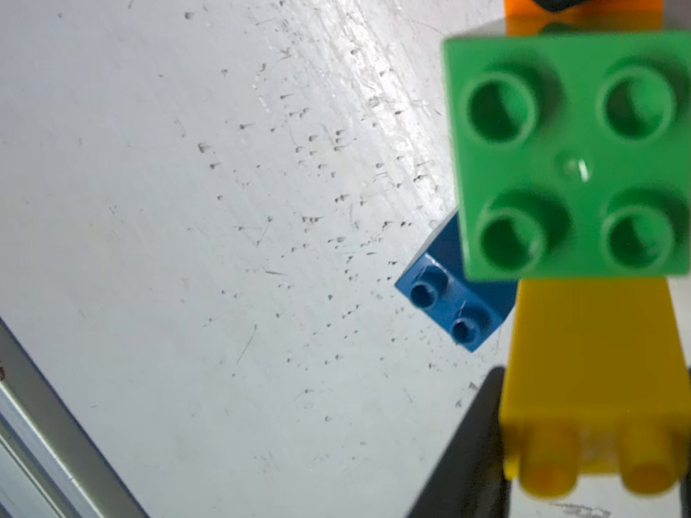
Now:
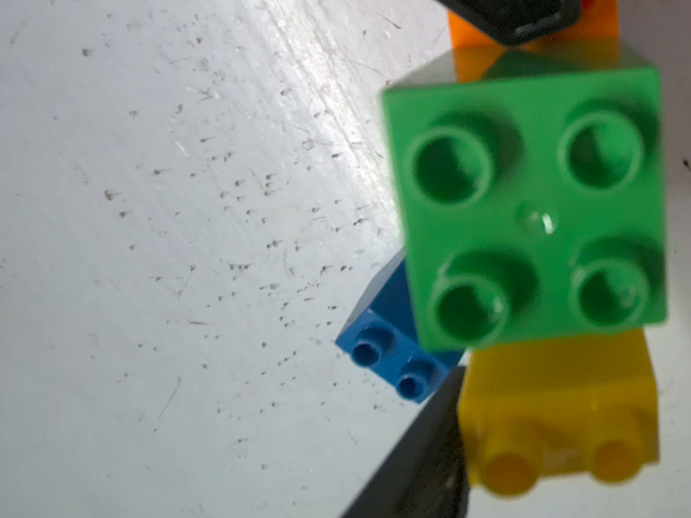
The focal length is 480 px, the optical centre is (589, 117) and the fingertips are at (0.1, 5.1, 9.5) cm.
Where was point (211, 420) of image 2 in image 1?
[281, 368]
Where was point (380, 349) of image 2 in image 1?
[435, 292]
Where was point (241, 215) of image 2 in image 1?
[313, 169]
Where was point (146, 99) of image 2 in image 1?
[236, 59]
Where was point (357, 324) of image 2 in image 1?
[415, 269]
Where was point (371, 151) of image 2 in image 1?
[430, 109]
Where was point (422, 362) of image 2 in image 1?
[474, 309]
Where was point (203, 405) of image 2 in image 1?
[276, 354]
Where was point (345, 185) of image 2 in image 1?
[406, 142]
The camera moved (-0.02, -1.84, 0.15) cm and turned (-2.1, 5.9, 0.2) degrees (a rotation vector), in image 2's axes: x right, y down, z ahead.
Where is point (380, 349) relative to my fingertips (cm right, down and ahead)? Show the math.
Same point in image 1: (435, 292)
Lens distortion: small
Without the rotation = (435, 292) rotated by (2.1, -5.9, -0.2) degrees = (381, 279)
Parallax in y = 279 - 349 = -70 px
Pixels from centre = 279 - 117 = 162 px
Depth = (focal length * move down - pixels from centre * move ahead) / parallax = (480 * (-1.84) - 162 * 0.15) / (-70) = (-883.2 - 24.3) / (-70) = -907.5 / (-70) = 13.0 cm
Right of the camera ~ -5.7 cm
Down from the camera ~ 5.9 cm
From the fingertips = (right, down, depth) - fingertips = (-5.7, 5.9, 13.0) - (0.1, 5.1, 9.5) = (-5.8, 0.8, 3.5) cm
Between the fingers? no
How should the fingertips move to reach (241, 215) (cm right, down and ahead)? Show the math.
Same point in image 1: (313, 169)
Lens distortion: small
Without the rotation = (313, 169) rotated by (2.1, -5.9, -0.2) degrees = (244, 155)
Parallax in y = 155 - 215 = -60 px
Pixels from centre = 155 - 117 = 38 px
Depth = (focal length * move down - pixels from centre * move ahead) / parallax = (480 * (-1.84) - 38 * 0.15) / (-60) = (-883.2 - 5.7) / (-60) = -888.9 / (-60) = 14.8 cm
Right of the camera ~ -10.8 cm
Down from the camera ~ 2.8 cm
From the fingertips = (right, down, depth) - fingertips = (-10.8, 2.8, 14.8) - (0.1, 5.1, 9.5) = (-10.9, -2.3, 5.3) cm
Between the fingers? no
